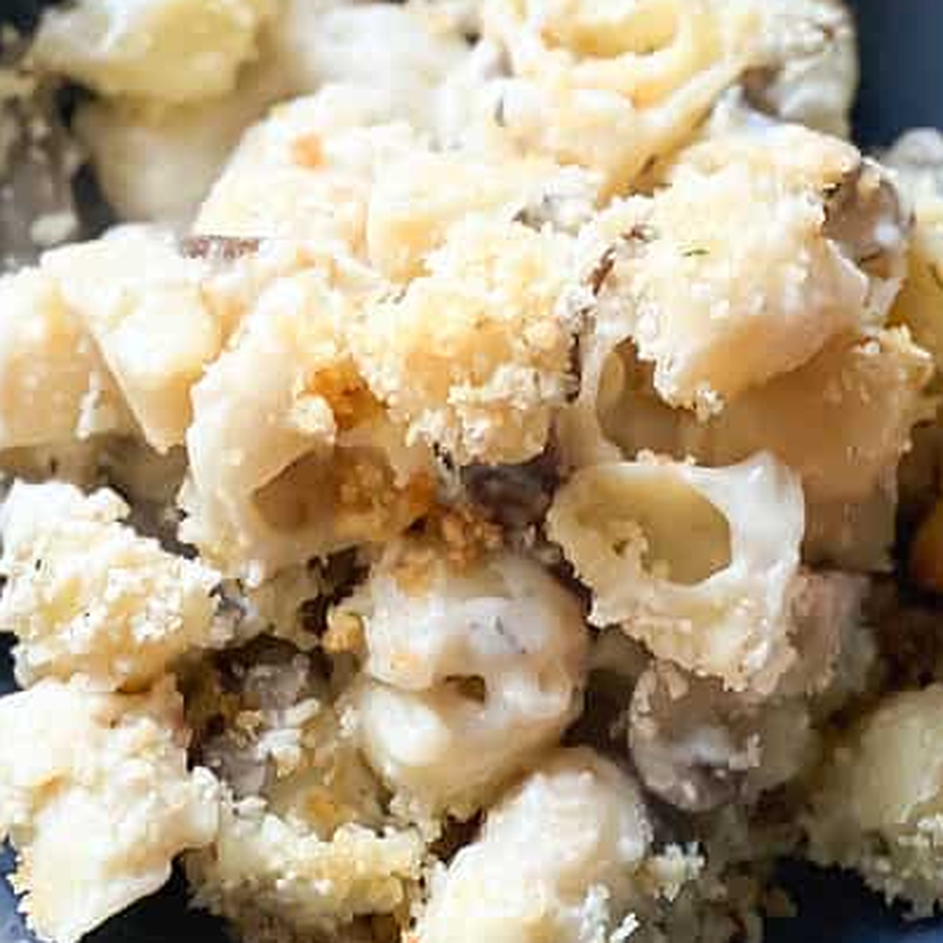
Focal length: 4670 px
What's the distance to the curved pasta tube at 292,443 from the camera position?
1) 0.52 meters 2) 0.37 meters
1)
